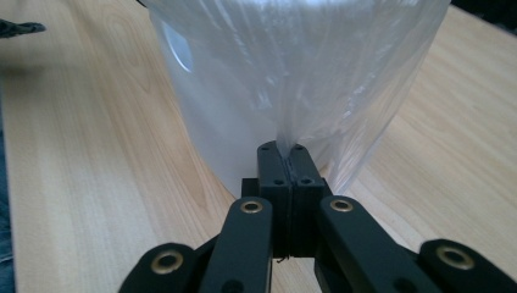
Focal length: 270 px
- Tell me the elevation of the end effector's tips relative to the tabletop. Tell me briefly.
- I'd estimate 0.09 metres.
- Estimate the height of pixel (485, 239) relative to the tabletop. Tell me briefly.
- Its height is 0.00 metres.
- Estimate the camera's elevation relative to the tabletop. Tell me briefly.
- The camera is at 0.19 metres.
